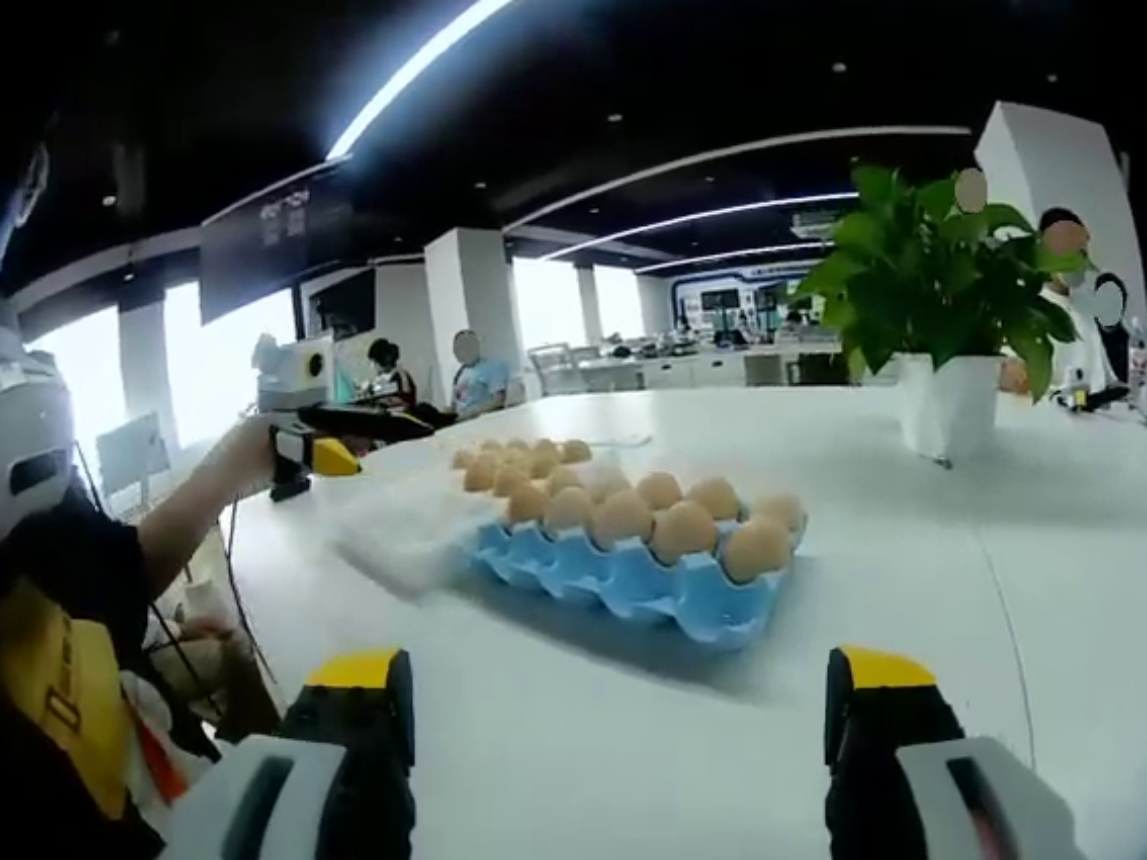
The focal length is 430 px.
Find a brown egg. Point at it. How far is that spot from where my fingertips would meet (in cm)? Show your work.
Where the fingertips would meet: pixel (655, 627), depth ≈ 12.8 cm
Brown egg: pixel (686, 531), depth ≈ 25.2 cm
Ahead = object depth - fingertip depth = 25.2 - 12.8 = 12.4 cm
Right of the fingertips ≈ 2.9 cm
Down from the fingertips ≈ -0.9 cm
Distance = √(ahead² + right² + down²) = √(12.4² + 2.9² + (-0.9)²) = 12.8 cm
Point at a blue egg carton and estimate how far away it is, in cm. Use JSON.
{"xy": [723, 614], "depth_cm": 21.7}
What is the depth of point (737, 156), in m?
3.15
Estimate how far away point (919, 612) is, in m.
0.19
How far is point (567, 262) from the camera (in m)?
5.36
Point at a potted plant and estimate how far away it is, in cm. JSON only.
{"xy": [933, 274], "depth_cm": 32.5}
